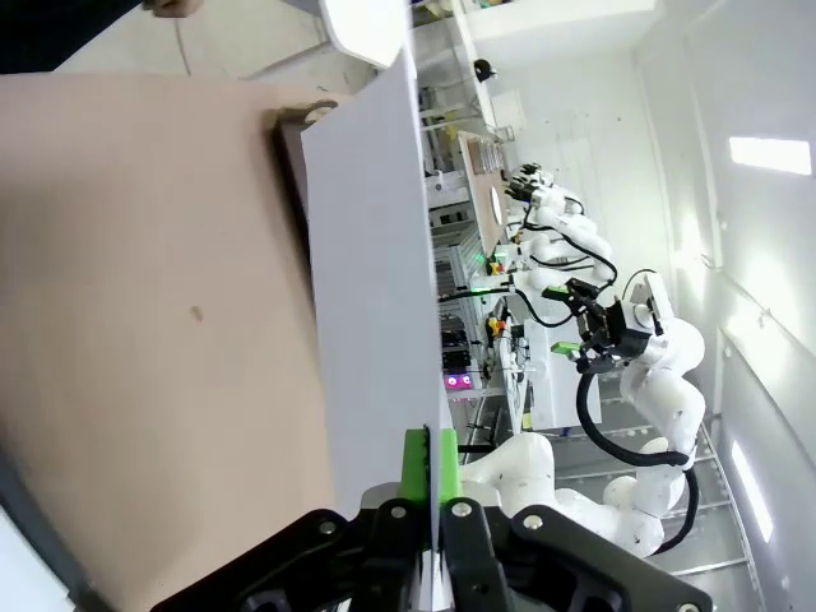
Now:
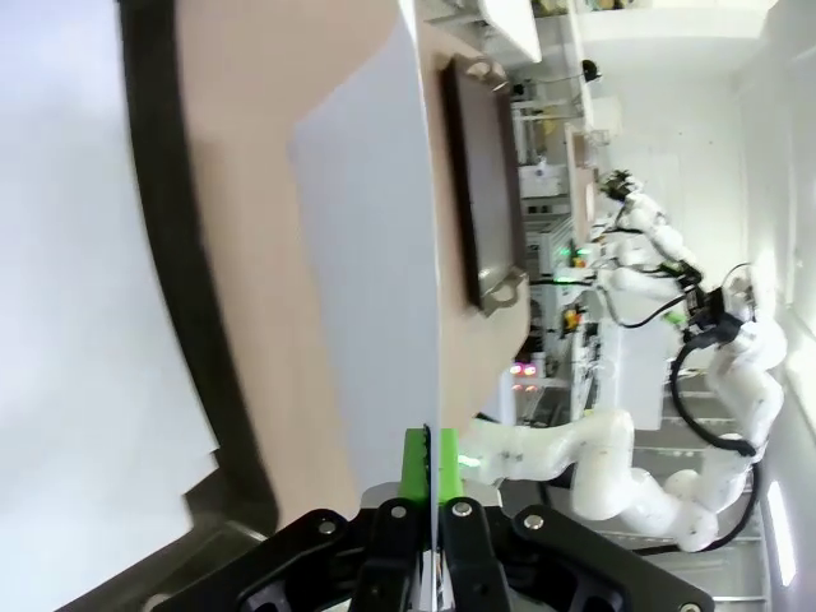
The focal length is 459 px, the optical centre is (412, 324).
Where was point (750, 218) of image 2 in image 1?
[668, 188]
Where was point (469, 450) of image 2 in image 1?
hidden
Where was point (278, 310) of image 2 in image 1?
[95, 463]
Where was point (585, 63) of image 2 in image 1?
[477, 62]
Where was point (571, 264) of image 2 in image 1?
[488, 270]
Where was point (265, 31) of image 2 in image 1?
[28, 174]
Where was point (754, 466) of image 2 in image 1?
[685, 472]
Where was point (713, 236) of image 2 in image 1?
[633, 212]
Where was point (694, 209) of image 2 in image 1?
[610, 189]
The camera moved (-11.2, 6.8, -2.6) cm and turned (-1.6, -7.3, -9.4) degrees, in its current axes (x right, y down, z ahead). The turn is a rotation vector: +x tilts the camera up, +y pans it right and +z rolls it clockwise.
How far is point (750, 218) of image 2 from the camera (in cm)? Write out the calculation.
In image 1: (668, 188)
Lens distortion: too large to triangulate
Depth by eye ≈ 390.7 cm
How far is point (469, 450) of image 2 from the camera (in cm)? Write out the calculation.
In image 1: hidden, so can't triangulate
Depth by eye ≈ 91.6 cm
